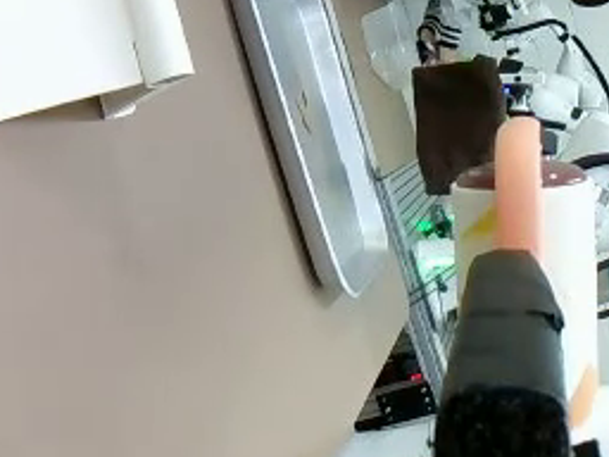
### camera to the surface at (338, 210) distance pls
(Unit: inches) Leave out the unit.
39.4

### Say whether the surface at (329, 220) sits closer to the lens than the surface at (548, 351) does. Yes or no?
No.

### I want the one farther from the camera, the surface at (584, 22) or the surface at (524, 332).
surface at (584, 22)

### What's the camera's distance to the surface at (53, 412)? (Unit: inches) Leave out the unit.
15.8

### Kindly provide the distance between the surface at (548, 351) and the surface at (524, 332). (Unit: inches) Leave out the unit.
0.2

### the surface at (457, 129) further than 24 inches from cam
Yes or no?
Yes.

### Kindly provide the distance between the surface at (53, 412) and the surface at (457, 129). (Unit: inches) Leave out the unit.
24.3

